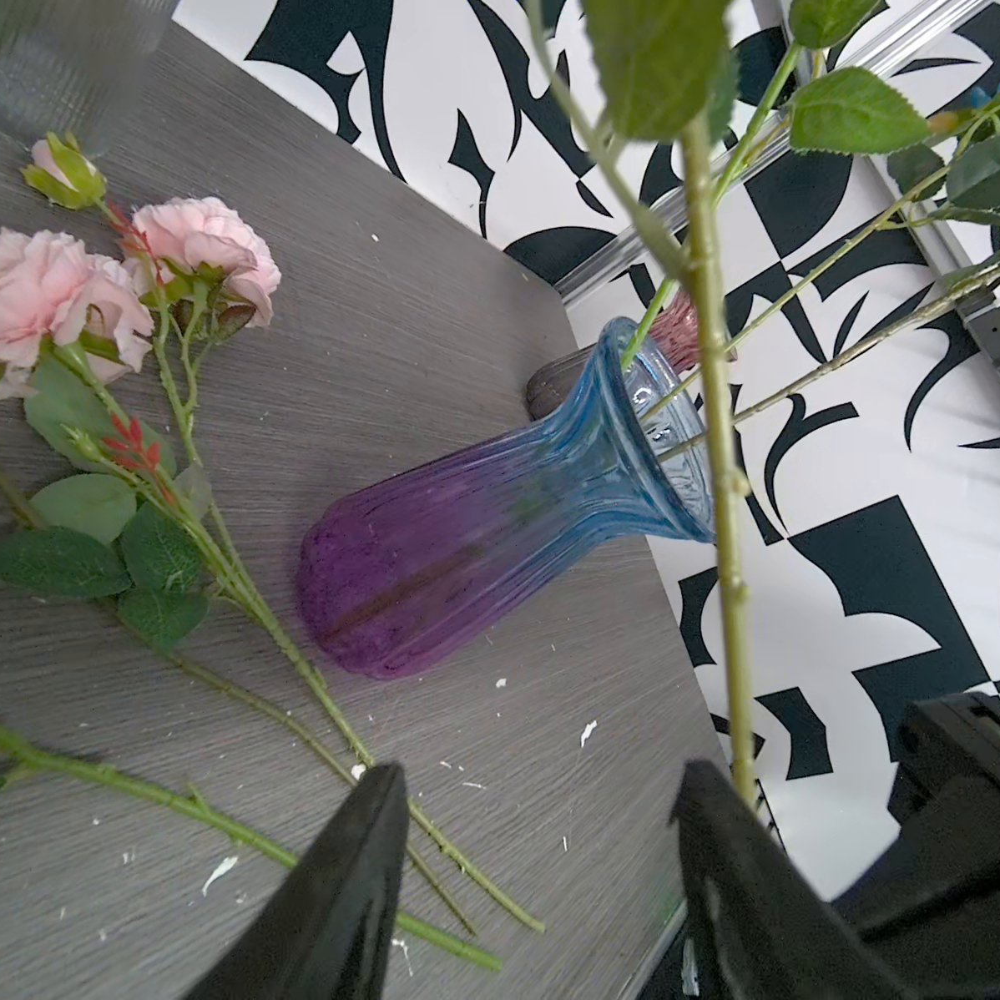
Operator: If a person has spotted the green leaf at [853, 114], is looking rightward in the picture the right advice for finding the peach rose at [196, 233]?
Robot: no
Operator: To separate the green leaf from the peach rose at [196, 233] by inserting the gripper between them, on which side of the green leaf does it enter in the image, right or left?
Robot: left
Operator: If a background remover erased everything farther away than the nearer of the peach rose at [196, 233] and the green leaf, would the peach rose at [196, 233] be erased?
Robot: yes
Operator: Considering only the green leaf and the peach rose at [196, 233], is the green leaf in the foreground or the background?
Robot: the foreground
